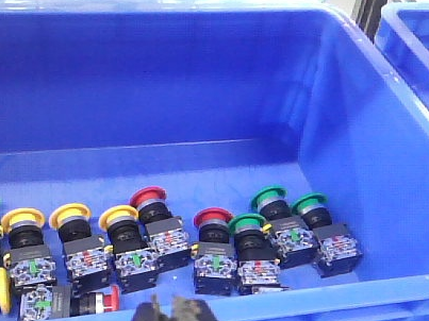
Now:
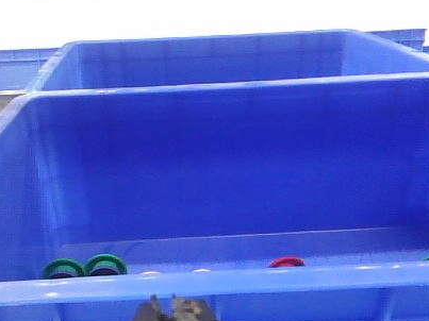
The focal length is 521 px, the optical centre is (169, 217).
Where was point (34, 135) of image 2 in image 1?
out of view
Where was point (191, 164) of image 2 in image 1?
[59, 84]
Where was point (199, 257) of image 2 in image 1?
[71, 174]
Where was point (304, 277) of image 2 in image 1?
out of view
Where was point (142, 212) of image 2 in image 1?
[11, 127]
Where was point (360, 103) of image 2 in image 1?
[226, 32]
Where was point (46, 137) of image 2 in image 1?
out of view
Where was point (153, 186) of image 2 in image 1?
[21, 104]
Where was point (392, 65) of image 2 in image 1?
out of view
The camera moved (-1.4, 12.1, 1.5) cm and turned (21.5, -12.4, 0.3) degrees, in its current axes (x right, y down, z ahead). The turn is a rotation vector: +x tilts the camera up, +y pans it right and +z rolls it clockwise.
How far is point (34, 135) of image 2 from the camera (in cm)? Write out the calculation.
In image 1: out of view, so can't triangulate
Depth ≈ 47.5 cm
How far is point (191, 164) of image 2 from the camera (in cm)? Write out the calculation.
In image 1: (59, 84)
Lens distortion: small
Without the rotation = (59, 84) rotated by (-21.5, 12.4, -0.3) degrees = (176, 284)
Shift in y = 284 - 164 = 120 px
Pixels from centre = 284 - 217 = 67 px
Depth = (focal length * move down - pixels from centre * move ahead) / shift = (521 * 12.1 - 67 * 1.5) / 120 = (6304.1 - 100.5) / 120 = 6203.6 / 120 = 51.7 cm
